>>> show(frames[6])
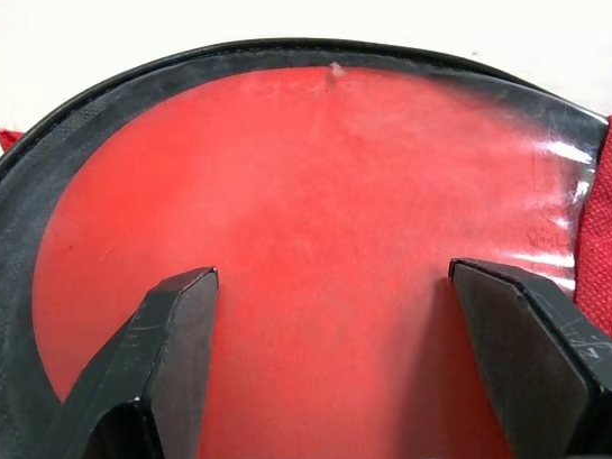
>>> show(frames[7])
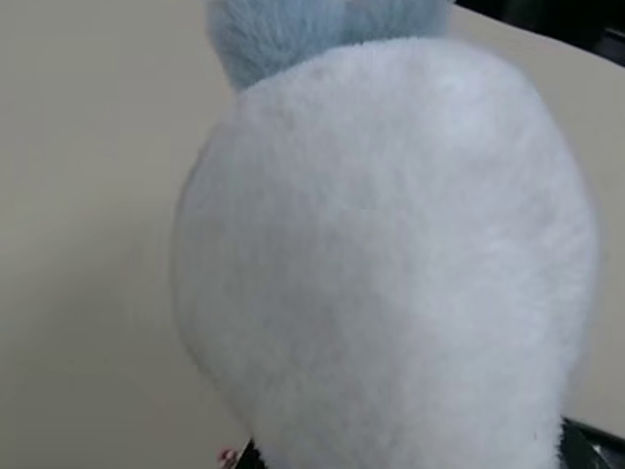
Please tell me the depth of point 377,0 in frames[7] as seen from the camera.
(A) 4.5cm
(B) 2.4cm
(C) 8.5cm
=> C
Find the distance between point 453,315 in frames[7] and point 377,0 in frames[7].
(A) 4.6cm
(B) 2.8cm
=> A
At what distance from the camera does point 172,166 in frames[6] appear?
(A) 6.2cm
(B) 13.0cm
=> B
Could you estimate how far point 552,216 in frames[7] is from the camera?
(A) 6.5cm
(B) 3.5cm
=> A
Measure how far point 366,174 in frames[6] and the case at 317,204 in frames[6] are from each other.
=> 1.9cm.
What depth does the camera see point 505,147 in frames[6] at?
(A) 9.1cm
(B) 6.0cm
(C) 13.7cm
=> C
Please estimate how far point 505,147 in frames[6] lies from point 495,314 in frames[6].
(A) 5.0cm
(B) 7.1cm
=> B
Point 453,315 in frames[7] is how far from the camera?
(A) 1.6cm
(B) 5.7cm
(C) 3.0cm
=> B
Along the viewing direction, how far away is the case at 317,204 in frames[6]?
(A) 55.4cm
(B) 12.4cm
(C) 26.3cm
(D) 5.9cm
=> B
